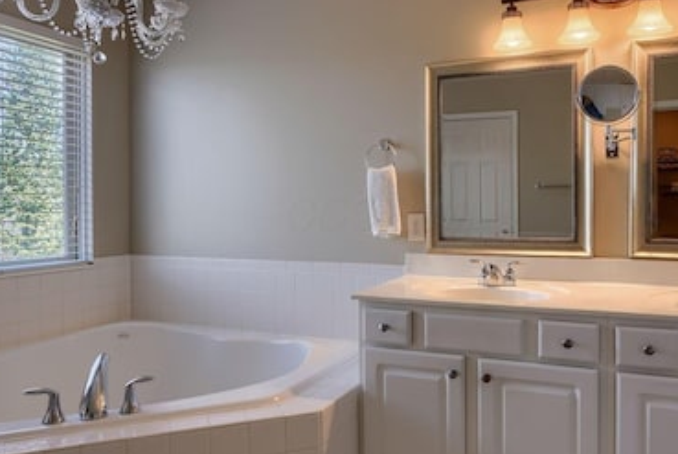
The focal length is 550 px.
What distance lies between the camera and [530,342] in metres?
1.72

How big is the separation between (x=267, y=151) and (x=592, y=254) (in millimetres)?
1613

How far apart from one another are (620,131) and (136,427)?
196 cm

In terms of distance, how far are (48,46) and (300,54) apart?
1.22 meters

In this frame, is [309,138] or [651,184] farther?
[309,138]

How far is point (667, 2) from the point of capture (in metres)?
1.91

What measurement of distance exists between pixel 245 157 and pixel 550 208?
154 centimetres

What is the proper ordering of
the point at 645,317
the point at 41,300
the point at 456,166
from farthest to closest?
the point at 41,300
the point at 456,166
the point at 645,317

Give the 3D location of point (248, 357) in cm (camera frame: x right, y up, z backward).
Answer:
(-41, -62, -271)

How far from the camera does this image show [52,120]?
9.38ft

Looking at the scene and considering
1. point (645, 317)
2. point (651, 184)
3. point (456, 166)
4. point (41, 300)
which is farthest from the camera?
point (41, 300)

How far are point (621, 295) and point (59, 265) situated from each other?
260 cm

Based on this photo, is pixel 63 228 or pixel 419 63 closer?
pixel 419 63

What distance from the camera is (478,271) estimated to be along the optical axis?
7.49ft

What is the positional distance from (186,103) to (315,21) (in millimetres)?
861

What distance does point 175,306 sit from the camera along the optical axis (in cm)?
311

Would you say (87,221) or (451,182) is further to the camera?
(87,221)

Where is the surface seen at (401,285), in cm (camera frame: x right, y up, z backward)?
(26, -24, -220)

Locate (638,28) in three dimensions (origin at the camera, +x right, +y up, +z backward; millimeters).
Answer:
(1133, 750, -1920)

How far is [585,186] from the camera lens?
6.77 ft

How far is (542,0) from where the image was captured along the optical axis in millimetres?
2126

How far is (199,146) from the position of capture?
9.81ft

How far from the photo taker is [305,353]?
8.18ft
